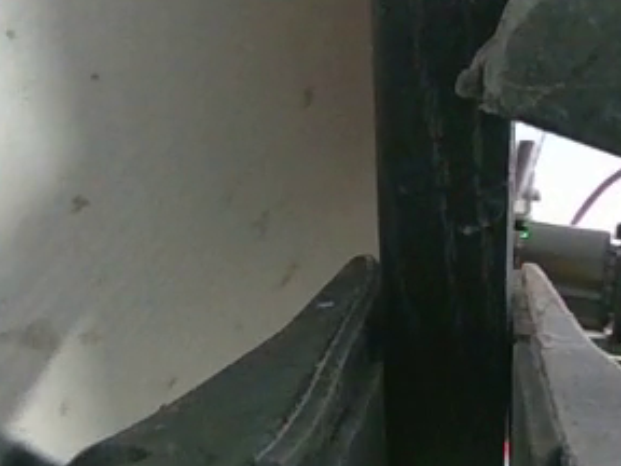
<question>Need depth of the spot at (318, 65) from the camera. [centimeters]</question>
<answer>24.0 centimeters</answer>
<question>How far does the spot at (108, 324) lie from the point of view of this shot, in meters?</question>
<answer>0.165 meters</answer>
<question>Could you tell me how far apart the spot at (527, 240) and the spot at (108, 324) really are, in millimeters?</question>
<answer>394 millimeters</answer>
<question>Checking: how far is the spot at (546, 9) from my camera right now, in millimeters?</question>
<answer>87 millimeters</answer>
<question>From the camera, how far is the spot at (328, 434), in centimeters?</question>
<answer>8.9 centimeters</answer>
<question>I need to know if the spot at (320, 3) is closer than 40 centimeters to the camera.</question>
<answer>yes</answer>
